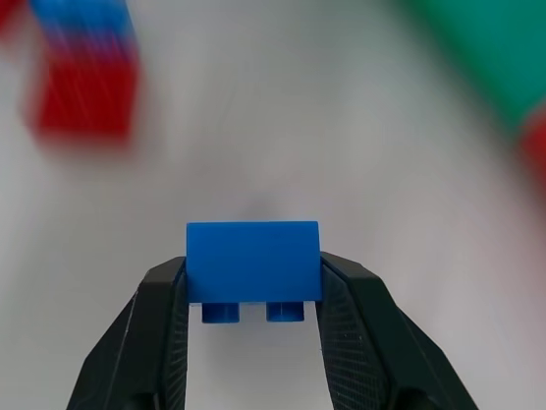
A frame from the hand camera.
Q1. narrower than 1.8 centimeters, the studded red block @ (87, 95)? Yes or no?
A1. No

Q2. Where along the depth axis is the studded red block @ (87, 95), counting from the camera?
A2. 12.4 centimeters or so.

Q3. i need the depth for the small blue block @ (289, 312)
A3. The camera is 9.1 centimeters from the small blue block @ (289, 312).

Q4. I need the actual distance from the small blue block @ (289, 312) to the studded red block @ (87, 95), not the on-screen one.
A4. About 9.3 centimeters, straight-line.

